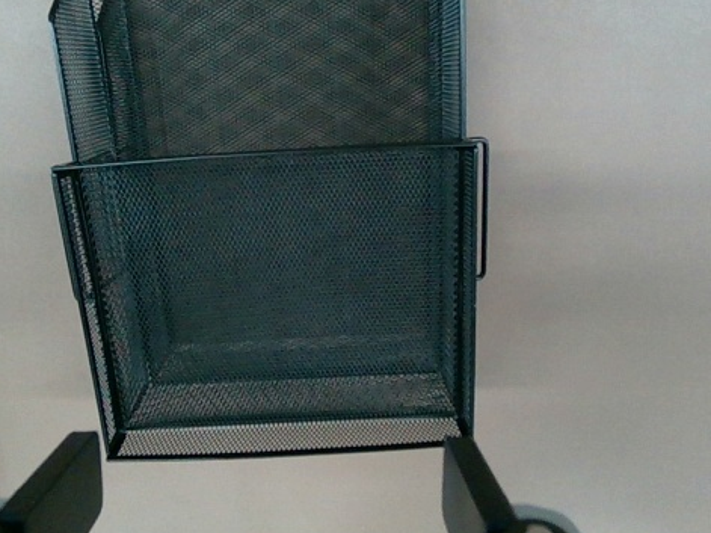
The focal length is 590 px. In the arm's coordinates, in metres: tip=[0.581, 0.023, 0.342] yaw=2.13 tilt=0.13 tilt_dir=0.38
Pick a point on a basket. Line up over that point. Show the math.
Basket: at (277, 299)
Where the gripper would land: (308, 212)
Offset right in the picture ≈ -0.028 m
Offset up in the picture ≈ -0.078 m
Picture right, in the arm's axes = (cos(yaw), sin(yaw)) = (cos(2.13), sin(2.13)) = (-0.531, 0.848)
Picture up, in the arm's axes = (-sin(yaw), cos(yaw)) = (-0.848, -0.531)
Move = offset right · picture right + offset up · picture up = -0.028 · (-0.531, 0.848) + (-0.078) · (-0.848, -0.531) = (0.081, 0.018) m
New position = tip + move = (0.581, 0.023) + (0.081, 0.018) = (0.662, 0.041) m
Distance to move = √(0.081² + 0.018²) = 0.083 m
Lined up already (within 0.02 m)? 0.083 ≥ 0.02, so no
